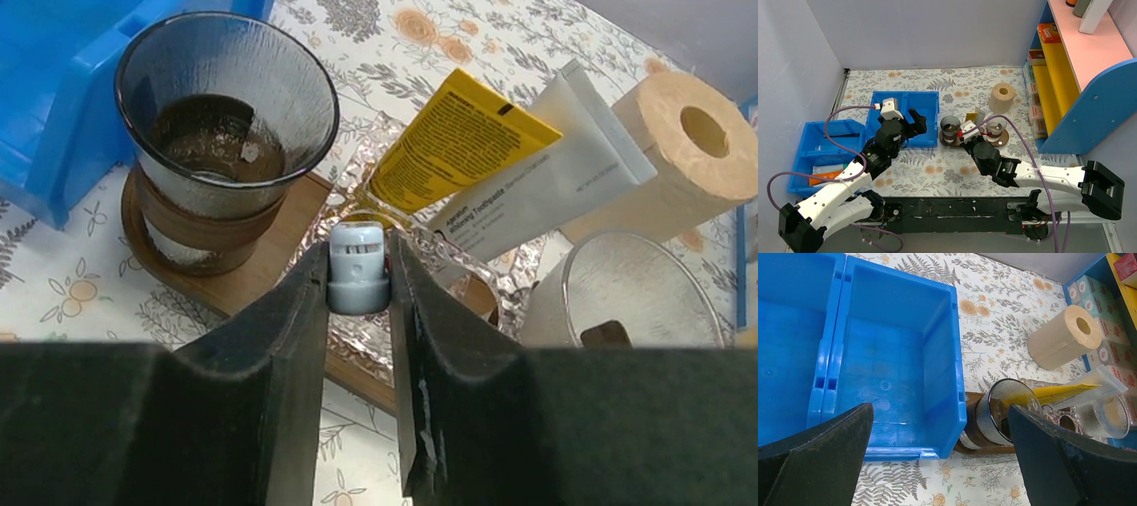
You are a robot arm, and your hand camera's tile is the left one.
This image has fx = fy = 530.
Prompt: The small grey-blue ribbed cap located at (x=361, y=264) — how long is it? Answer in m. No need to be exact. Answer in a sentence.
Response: I make the small grey-blue ribbed cap located at (x=361, y=264) about 0.02 m.

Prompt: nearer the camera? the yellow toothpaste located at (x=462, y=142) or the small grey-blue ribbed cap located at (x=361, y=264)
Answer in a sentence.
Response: The closer one is the small grey-blue ribbed cap.

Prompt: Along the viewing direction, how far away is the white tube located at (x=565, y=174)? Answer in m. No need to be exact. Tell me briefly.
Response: Somewhere near 0.19 m.

